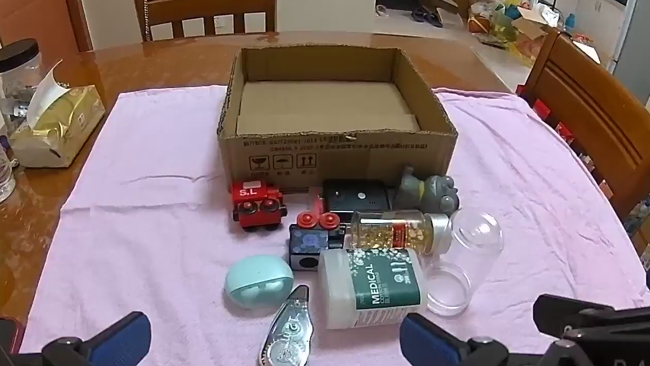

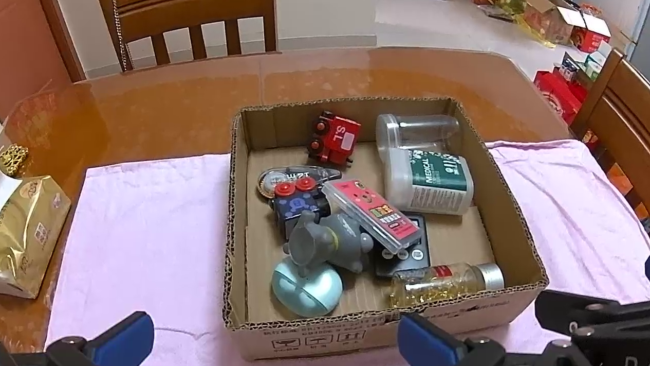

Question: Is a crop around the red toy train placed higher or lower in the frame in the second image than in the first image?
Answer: higher

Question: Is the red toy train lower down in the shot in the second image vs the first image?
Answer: no

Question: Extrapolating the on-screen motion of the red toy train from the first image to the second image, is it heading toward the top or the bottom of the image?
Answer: the top

